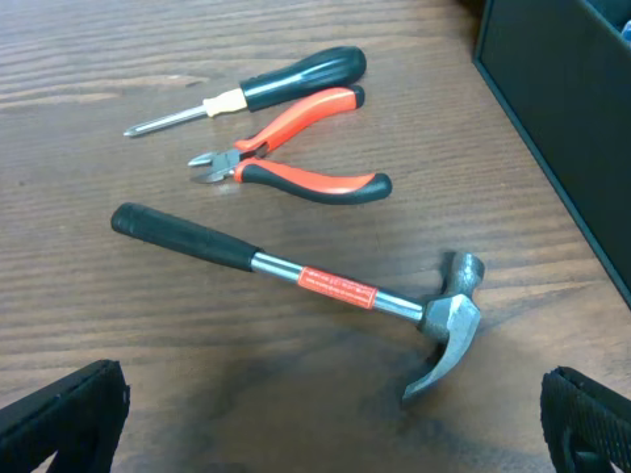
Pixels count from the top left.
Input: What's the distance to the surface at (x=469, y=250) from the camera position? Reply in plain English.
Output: Roughly 20.0 cm.
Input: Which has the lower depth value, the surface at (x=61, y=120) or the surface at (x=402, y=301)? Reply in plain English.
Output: Should be the surface at (x=402, y=301).
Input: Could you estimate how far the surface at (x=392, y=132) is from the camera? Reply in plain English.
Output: Somewhere near 24.2 cm.
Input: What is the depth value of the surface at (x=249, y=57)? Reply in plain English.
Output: I'd estimate 28.9 cm.
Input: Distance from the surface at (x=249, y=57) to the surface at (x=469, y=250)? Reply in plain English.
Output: Looks like 19.5 cm.
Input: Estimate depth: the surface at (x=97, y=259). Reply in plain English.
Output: I'd say 22.2 cm.
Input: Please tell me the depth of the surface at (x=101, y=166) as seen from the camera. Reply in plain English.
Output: It's roughly 25.4 cm from the lens.
